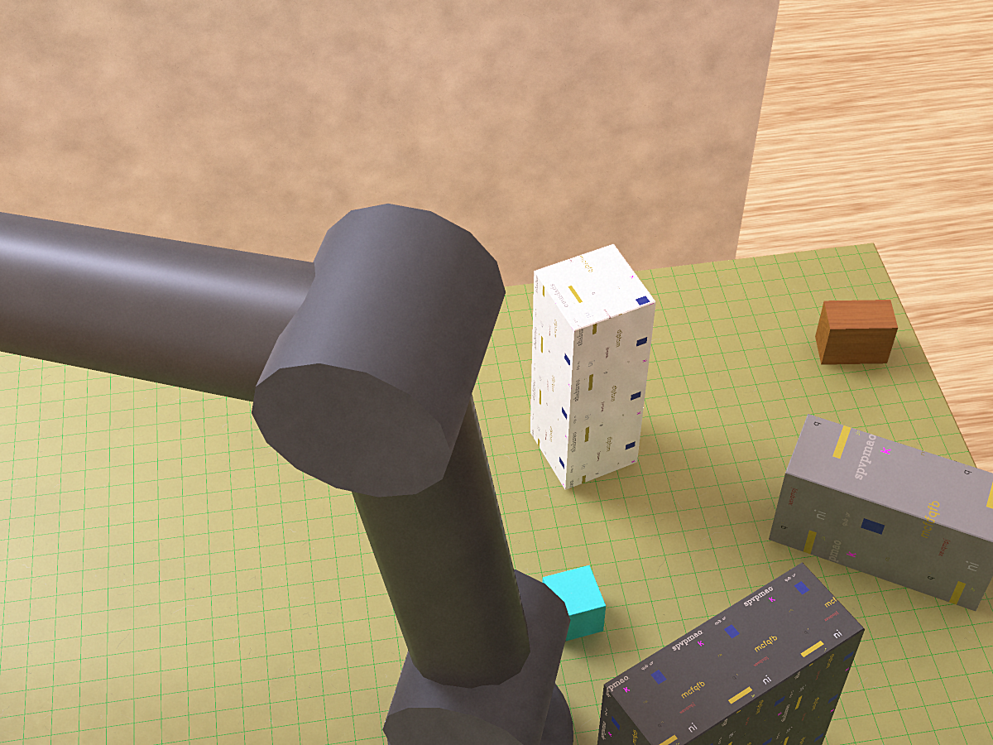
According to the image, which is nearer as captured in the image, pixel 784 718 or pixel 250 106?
pixel 784 718

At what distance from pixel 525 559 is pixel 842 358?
0.345 metres

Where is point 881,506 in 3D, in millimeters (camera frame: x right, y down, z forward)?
(284, 99, 1082)

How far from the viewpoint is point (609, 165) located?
1.749 m

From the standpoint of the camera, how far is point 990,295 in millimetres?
2382

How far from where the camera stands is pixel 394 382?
66.6 centimetres

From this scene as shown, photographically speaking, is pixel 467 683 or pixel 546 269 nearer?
pixel 467 683

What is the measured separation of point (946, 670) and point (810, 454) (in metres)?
0.189

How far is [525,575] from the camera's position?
0.962m

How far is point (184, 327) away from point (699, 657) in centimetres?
36.7

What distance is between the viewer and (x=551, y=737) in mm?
1024

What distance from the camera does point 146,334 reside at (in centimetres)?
73.9

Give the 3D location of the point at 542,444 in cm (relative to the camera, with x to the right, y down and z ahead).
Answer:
(3.8, 6.0, 121.9)

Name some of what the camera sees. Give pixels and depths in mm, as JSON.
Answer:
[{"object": "box", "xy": [889, 511], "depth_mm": 1083}, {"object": "cube", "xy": [579, 600], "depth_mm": 1092}]

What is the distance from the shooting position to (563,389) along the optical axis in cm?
111.7

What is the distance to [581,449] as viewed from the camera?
116.7cm

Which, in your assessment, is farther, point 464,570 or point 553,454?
point 553,454

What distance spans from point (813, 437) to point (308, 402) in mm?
544
